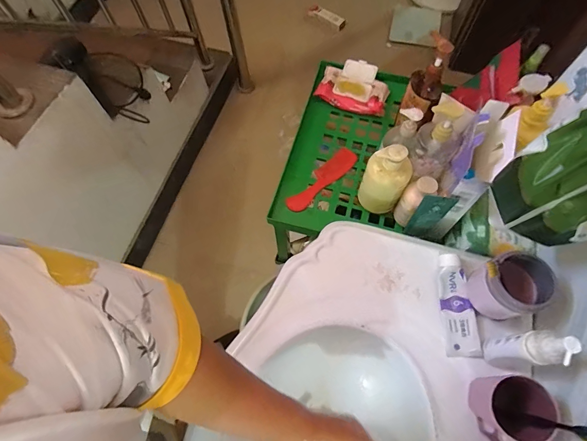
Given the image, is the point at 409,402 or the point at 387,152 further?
the point at 387,152

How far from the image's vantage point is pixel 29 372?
6.82 inches

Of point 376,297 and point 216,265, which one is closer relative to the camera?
point 376,297

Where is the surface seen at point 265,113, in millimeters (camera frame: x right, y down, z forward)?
(-133, -517, 1610)

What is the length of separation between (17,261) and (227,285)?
118.1cm

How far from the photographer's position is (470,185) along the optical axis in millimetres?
534

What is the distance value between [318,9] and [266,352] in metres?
1.962

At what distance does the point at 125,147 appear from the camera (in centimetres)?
108.8

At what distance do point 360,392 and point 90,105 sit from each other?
3.380 feet

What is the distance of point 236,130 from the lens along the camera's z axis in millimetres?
1631

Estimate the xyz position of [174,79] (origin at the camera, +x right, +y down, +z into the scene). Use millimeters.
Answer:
(-482, -569, 1350)

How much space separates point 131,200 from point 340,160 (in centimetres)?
79.7

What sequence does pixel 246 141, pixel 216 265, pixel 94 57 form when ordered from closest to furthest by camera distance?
pixel 94 57 < pixel 216 265 < pixel 246 141

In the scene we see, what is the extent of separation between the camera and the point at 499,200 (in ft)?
1.511

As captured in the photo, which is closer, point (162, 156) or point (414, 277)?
point (414, 277)

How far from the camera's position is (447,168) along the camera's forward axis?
0.646m

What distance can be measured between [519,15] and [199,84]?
1.414 metres

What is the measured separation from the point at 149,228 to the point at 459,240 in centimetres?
109.9

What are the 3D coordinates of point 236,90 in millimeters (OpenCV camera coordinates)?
(-296, -673, 1736)

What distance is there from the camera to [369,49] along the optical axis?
6.007 ft

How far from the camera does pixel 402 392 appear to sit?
0.542m

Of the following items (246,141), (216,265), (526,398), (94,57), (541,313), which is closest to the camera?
(526,398)

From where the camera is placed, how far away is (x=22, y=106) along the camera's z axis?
2.652 ft
